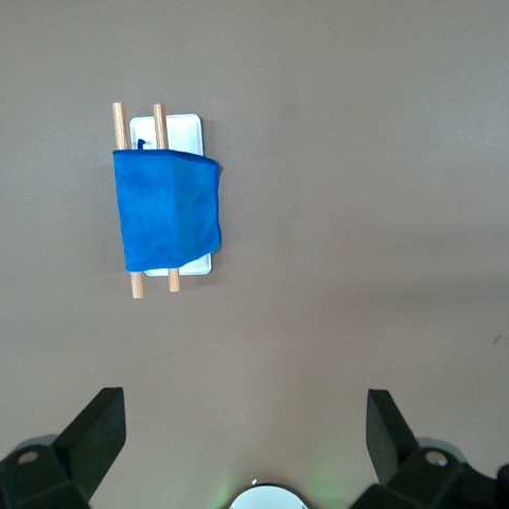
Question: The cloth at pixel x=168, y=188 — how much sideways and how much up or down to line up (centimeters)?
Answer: 12.1 cm left, then 12.0 cm up

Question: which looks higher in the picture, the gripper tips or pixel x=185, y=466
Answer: the gripper tips

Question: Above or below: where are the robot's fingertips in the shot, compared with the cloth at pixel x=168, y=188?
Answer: below

